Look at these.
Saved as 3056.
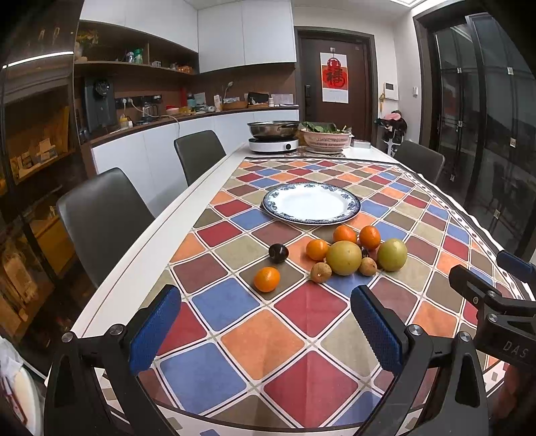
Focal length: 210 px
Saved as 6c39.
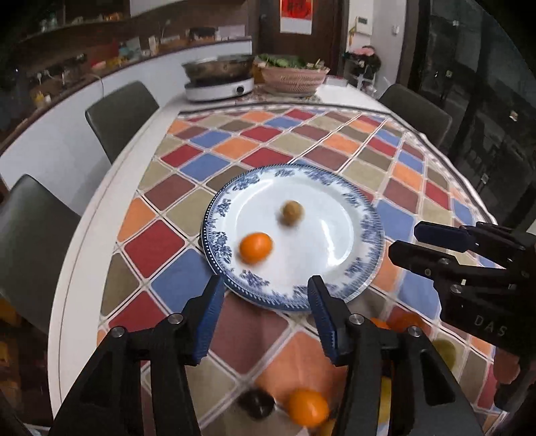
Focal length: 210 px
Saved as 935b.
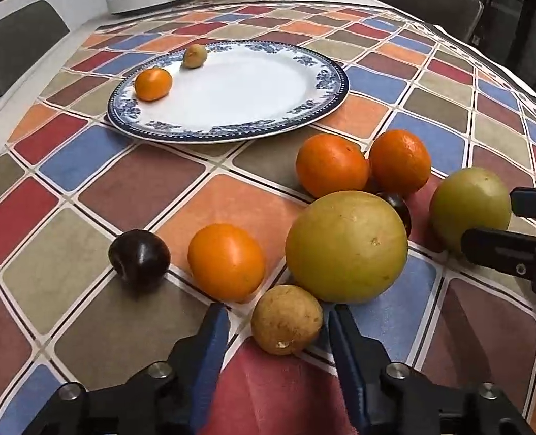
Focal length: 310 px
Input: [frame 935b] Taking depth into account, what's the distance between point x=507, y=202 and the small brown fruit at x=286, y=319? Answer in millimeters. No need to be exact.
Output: 130
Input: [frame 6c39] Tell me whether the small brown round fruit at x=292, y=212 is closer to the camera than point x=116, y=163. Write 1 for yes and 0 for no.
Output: 1
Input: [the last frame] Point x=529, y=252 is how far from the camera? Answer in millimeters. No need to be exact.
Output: 92
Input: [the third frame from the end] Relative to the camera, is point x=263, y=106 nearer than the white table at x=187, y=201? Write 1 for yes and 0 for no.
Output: 0
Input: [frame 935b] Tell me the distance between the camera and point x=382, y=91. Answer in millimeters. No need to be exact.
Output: 276
